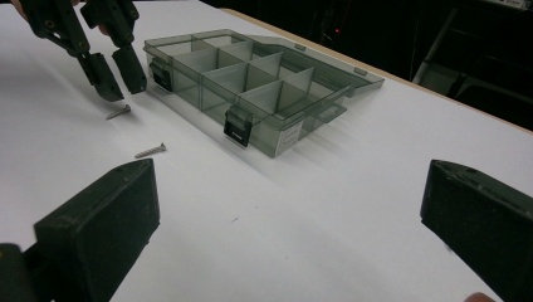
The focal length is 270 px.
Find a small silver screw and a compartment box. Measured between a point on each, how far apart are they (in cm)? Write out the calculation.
Small silver screw: pixel (161, 147), depth ≈ 22.6 cm
Compartment box: pixel (267, 86), depth ≈ 26.0 cm
Gap in the image plane ≈ 10.6 cm
Depth gap = 26.0 − 22.6 = 3.4 cm
Straight-line distance = √(gap in the image plane² + depth gap²) = √(10.6² + 3.4²) = 11.1 cm
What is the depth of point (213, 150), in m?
0.237
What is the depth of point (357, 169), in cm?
24.9
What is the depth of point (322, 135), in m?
0.285
